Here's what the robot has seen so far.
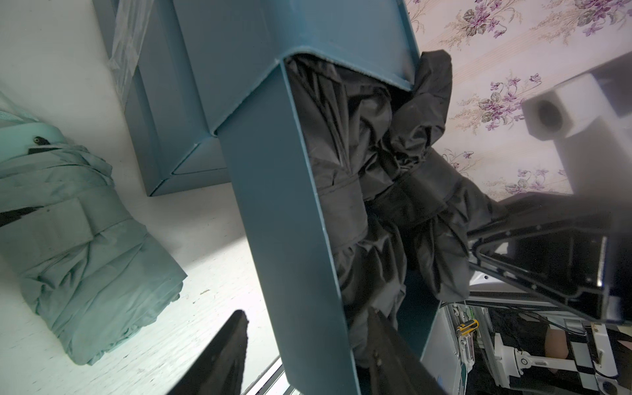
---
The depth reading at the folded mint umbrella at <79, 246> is 14.8 cm.
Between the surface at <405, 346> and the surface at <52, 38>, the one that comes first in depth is the surface at <405, 346>.
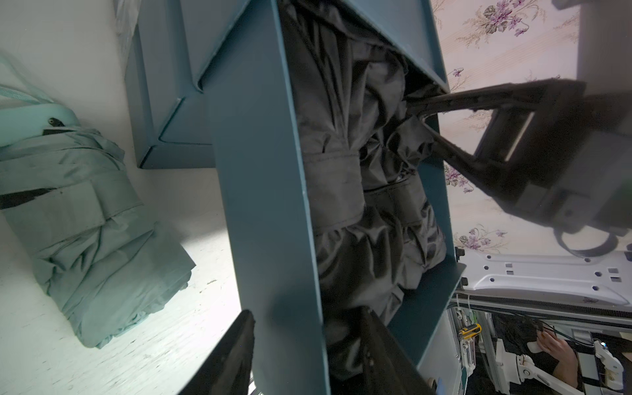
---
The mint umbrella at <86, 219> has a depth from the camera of 14.7 cm.
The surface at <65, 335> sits 16.6 cm from the camera.
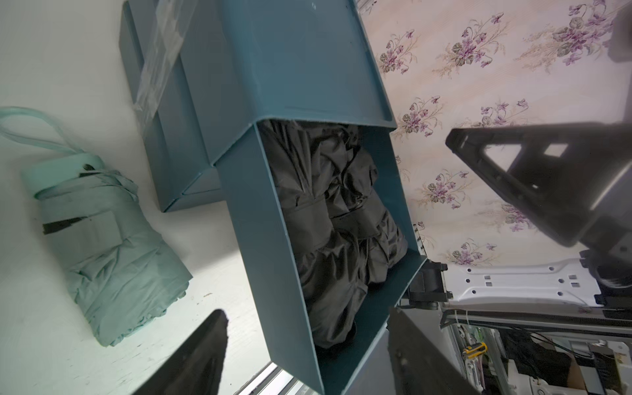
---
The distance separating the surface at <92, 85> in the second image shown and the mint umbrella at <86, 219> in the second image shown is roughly 13.1 cm.
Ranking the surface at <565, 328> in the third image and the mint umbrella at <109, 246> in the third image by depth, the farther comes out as the surface at <565, 328> in the third image.
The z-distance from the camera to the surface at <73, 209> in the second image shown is 14.5 cm.
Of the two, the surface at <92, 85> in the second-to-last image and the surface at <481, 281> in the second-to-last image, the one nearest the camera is the surface at <92, 85> in the second-to-last image.
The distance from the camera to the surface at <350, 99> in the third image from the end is 11.3 cm.
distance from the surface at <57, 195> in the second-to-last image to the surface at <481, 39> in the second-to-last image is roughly 85.5 cm
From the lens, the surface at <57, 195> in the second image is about 14.4 cm away.
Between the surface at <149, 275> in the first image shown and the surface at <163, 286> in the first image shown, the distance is 1.3 cm.
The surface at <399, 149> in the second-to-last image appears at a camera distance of 15.5 cm.
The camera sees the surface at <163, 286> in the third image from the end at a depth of 17.4 cm.
